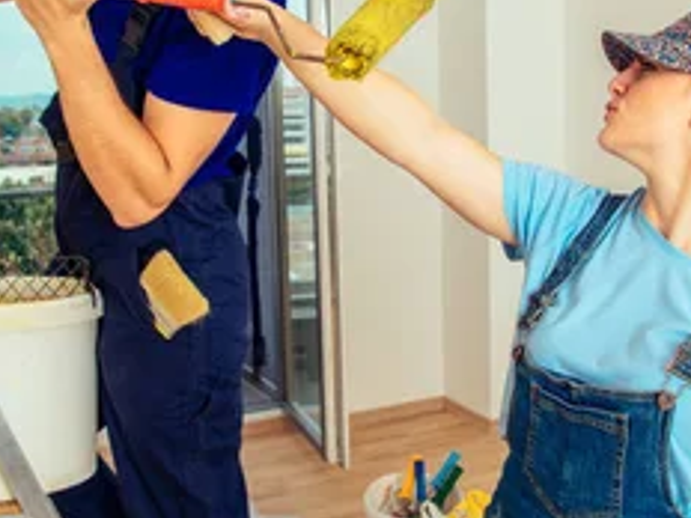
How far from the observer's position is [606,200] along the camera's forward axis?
3.73 feet

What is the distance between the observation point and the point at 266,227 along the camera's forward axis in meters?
3.78

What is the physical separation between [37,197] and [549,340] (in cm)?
264

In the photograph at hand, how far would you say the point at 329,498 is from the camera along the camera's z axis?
3.05 meters

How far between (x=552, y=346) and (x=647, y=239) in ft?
0.52

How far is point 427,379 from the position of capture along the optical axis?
3.86 meters

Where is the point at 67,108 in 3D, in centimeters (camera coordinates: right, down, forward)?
(-32, -17, 112)

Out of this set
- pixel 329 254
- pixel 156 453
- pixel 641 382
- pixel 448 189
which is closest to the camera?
pixel 641 382

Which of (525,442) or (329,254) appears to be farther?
(329,254)

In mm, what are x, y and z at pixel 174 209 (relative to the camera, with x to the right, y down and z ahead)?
(-235, -68, 1356)

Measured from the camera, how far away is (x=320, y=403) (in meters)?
3.36

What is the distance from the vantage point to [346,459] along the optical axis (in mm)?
3288

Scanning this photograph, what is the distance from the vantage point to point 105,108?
1.13 m

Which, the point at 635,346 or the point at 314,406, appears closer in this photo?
the point at 635,346

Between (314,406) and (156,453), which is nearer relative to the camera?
(156,453)

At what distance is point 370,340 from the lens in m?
3.75

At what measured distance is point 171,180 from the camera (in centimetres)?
122

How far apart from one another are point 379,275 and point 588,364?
2712mm

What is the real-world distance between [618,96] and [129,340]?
2.33 ft

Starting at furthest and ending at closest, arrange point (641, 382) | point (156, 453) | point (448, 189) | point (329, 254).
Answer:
point (329, 254) → point (156, 453) → point (448, 189) → point (641, 382)

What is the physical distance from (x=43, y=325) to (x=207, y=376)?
0.25 m

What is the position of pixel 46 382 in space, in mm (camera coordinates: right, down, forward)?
(-378, 156, 1252)

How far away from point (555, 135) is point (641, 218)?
8.33 feet
